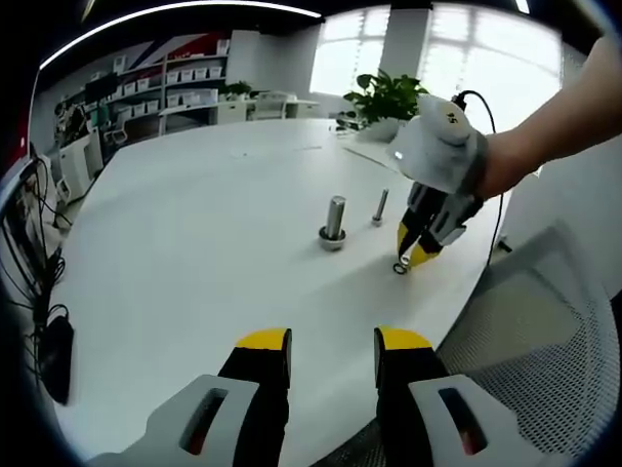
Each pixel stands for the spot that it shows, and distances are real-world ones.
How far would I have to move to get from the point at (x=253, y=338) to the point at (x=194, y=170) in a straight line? 48.8 centimeters
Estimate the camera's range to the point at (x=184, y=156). 53.8 centimeters
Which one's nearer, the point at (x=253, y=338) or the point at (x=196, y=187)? the point at (x=253, y=338)
